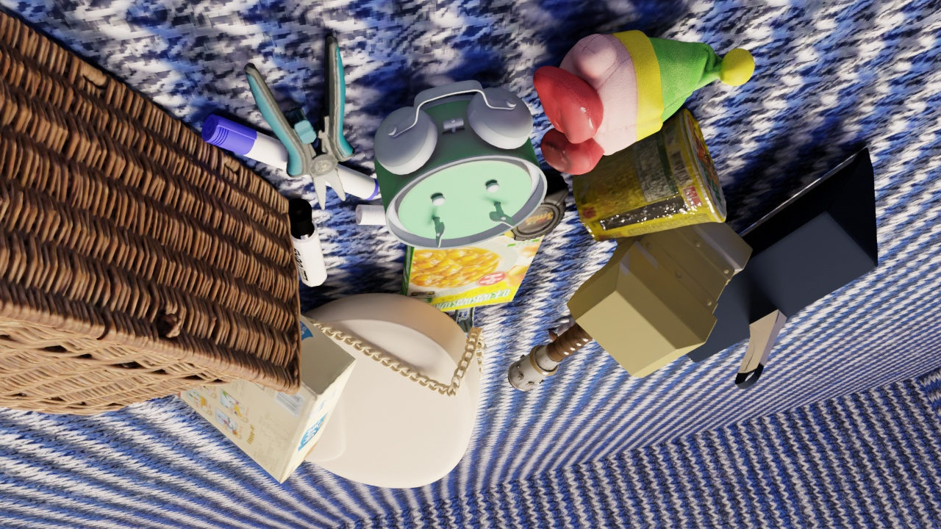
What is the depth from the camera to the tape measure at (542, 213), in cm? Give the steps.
Opposite edges: (557, 171), (519, 240)
True size parallel to the image plane ≈ 7.2 cm
Apparent size = √((557 − 519)² + (240 − 171)²) = 79 px
Focal length ≈ 670 px
Depth = focal length × true size ÷ apparent size = 670 × 7.2 ÷ 79 = 61.1 cm
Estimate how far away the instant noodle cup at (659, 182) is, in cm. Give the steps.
Opposite edges: (577, 210), (714, 165)
True size parallel to the image plane ≈ 12.4 cm
Apparent size = √((714 − 577)² + (210 − 165)²) = 144 px
Depth = focal length × true size ÷ apparent size = 670 × 12.4 ÷ 144 = 57.7 cm
